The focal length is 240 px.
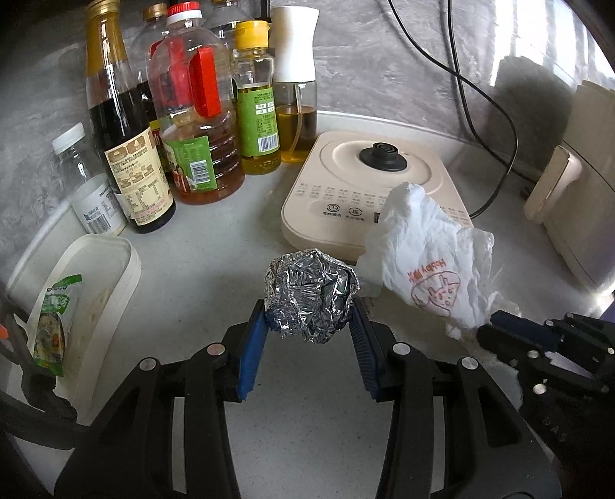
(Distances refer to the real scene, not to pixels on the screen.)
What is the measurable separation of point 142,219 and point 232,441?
8.11 inches

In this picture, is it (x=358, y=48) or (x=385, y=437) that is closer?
(x=385, y=437)

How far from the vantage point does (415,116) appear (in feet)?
0.92

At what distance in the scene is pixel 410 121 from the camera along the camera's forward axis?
0.29 m

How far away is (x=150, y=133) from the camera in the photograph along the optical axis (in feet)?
0.53

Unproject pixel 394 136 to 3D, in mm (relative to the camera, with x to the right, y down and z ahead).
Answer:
(126, -159, 298)

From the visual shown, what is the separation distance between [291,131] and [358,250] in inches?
7.41

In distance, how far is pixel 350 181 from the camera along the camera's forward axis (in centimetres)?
21.6

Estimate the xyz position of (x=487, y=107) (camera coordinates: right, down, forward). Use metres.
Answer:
(0.268, -0.206, 0.226)

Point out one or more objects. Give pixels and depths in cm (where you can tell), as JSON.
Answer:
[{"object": "desk", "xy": [215, 265], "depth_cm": 18.1}, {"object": "foil ball", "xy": [311, 294], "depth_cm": 10.2}, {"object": "sachet", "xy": [54, 323]}, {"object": "white tub", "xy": [115, 292], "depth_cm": 13.4}, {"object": "white bag", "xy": [427, 261], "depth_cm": 12.5}]

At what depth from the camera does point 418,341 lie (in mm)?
137

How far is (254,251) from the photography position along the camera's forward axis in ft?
0.63

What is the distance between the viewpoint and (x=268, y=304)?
0.10m

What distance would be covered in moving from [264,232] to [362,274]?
0.344ft

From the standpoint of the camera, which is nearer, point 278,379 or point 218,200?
point 278,379

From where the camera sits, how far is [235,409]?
10.8cm

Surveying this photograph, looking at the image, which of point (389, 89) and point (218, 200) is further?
point (389, 89)

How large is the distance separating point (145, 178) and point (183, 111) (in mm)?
70
